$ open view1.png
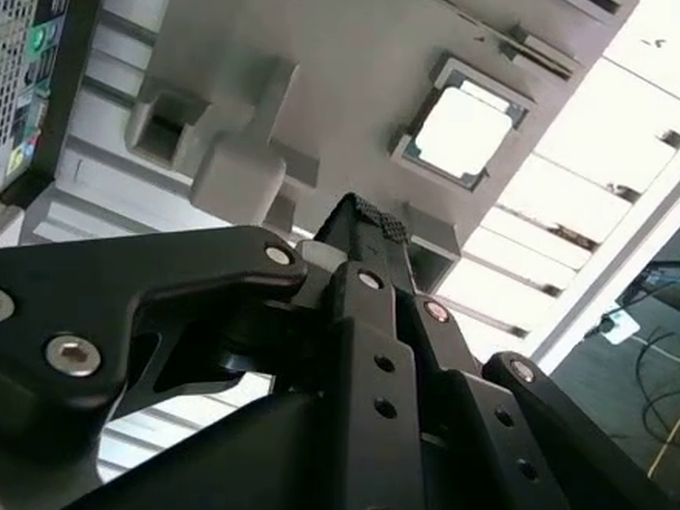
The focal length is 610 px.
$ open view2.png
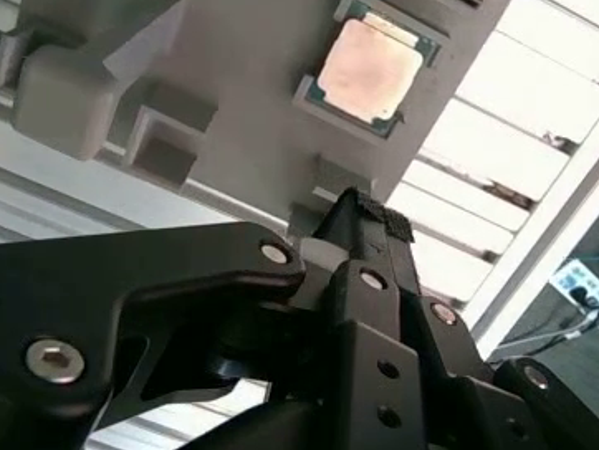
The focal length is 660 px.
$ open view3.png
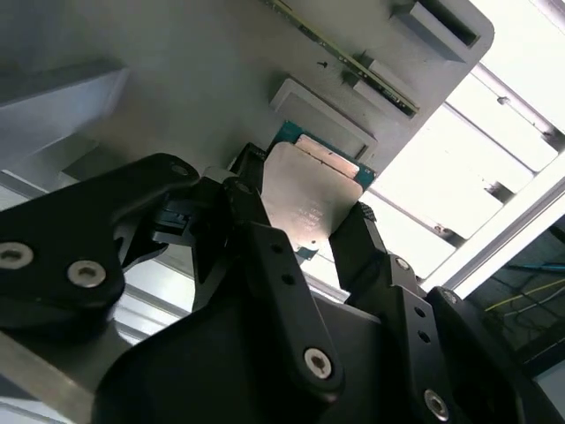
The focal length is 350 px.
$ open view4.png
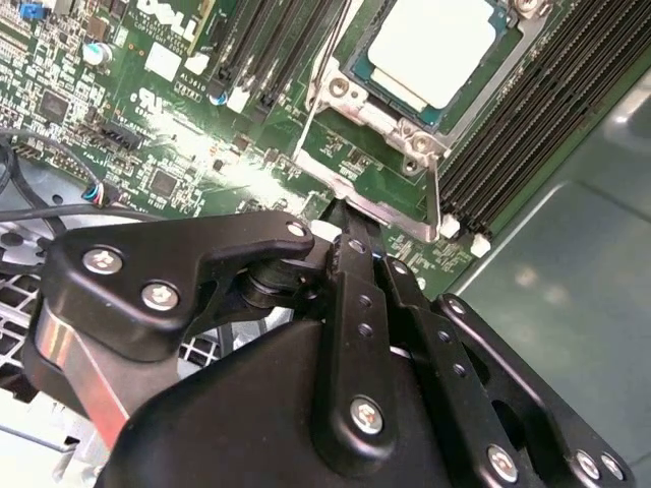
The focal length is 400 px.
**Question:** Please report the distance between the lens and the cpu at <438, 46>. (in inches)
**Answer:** Roughly 7 in from the viewpoint.

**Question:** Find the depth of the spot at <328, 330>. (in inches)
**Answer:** Estimated at 3 in.

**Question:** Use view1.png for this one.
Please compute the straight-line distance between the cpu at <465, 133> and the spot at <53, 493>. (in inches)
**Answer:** They're about 12 in apart.

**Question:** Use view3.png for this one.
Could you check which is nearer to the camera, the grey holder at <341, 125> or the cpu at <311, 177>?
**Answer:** The cpu, it seems.

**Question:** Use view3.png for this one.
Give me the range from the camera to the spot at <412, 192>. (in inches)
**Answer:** Looks like 8 in.

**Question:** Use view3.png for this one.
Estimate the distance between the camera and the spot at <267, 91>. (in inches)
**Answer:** I'd estimate 7 in.

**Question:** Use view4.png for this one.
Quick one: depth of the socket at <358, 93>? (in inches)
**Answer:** Around 7 in.

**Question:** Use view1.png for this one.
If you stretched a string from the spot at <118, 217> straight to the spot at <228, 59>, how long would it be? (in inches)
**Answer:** ~5 in

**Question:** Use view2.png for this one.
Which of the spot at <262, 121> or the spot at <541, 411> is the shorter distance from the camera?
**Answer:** The spot at <541, 411> is in front.

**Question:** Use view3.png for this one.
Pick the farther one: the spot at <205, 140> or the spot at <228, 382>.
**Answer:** My answer is the spot at <205, 140>.

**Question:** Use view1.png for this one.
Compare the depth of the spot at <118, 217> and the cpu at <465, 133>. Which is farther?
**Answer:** Probably the spot at <118, 217>.

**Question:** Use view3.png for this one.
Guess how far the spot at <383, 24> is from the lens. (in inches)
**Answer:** Roughly 6 in from the viewpoint.

